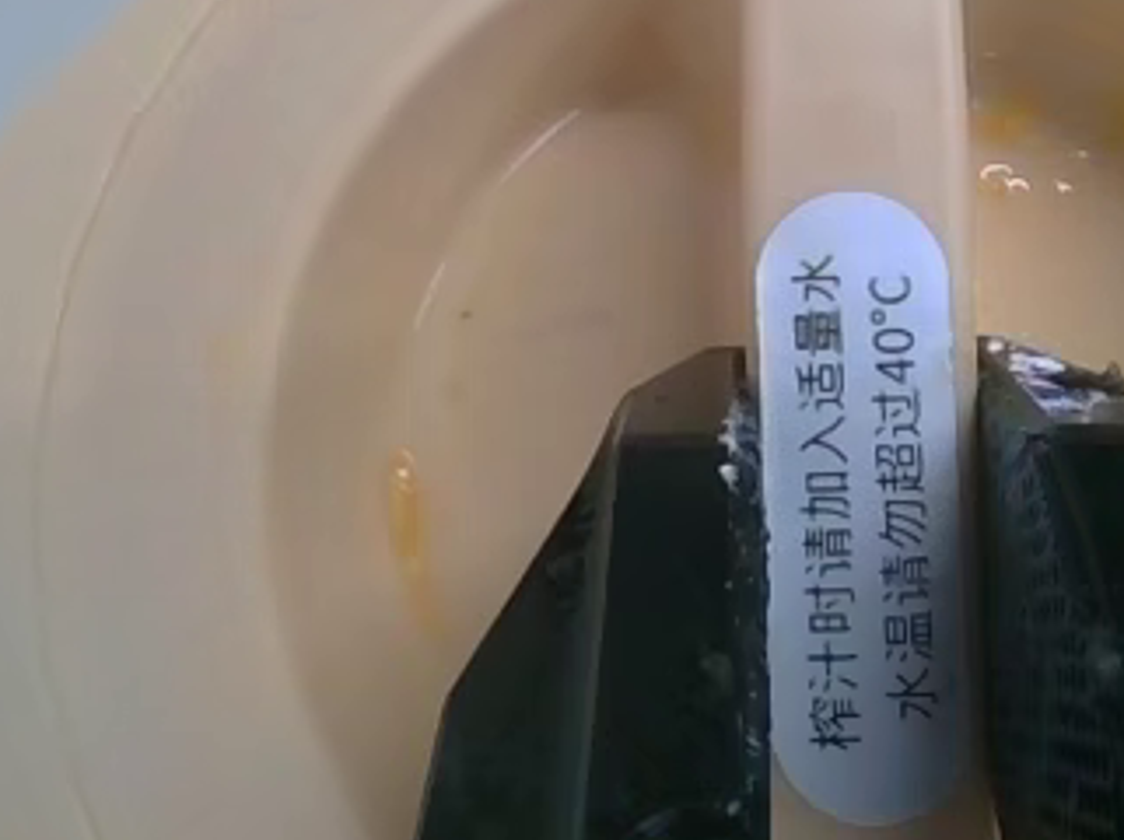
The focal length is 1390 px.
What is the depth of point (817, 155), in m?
0.10
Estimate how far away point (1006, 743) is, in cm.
8.1
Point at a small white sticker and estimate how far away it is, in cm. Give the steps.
Position in the image: (852, 278)
Endpoints: (850, 193), (873, 823)
Apparent size = √((873 - 850)² + (823 - 193)²) = 630 px
Real size ≈ 4.1 cm
Depth = focal length × real size / apparent size = 1390 × 4.1 / 630 = 9.0 cm
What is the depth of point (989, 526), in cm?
8.6
